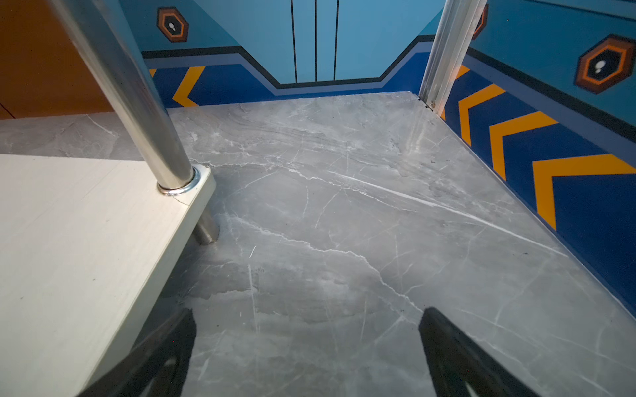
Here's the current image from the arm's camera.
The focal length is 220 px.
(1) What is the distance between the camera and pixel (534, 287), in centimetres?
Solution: 17.8 cm.
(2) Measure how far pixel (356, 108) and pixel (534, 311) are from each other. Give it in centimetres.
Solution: 32.4 cm.
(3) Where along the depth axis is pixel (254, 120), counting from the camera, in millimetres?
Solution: 364 mm.
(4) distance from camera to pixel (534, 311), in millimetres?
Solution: 166 mm.
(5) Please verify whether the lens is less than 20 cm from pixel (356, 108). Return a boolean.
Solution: False
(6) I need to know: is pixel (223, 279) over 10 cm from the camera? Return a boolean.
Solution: True
